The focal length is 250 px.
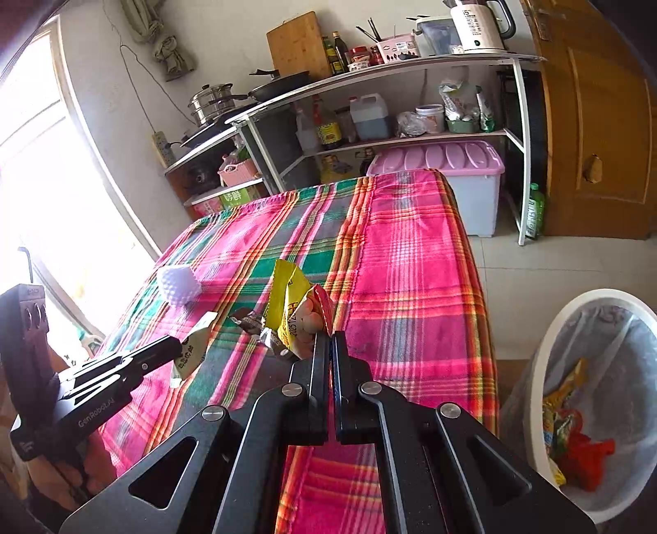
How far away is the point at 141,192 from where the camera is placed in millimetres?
1078

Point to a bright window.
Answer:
[41, 164]

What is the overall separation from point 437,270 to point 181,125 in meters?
1.704

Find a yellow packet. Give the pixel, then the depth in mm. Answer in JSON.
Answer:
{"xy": [288, 304], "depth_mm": 127}

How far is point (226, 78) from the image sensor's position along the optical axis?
107.9 centimetres

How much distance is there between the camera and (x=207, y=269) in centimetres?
36.8

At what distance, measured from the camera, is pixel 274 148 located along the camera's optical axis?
100.4cm

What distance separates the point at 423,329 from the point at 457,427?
125 mm

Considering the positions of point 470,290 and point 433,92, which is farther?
point 433,92

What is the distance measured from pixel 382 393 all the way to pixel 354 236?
231 millimetres

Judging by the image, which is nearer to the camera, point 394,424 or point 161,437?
point 394,424

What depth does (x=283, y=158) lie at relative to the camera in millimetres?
1056

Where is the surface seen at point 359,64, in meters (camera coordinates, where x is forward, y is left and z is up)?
(0.761, -0.132, 0.869)

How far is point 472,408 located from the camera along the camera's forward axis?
0.398 feet

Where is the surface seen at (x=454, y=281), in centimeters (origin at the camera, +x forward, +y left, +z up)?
(19.6, -10.8, -0.4)

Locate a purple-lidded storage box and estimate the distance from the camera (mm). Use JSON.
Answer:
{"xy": [439, 160], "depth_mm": 814}

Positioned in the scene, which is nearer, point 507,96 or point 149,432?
point 149,432

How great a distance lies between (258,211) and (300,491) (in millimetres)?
456

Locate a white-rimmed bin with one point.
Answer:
[575, 312]

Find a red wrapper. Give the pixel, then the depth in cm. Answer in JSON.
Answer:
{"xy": [320, 306], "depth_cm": 12.2}

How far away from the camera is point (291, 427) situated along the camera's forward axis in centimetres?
6.6

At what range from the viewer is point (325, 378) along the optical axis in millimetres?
85
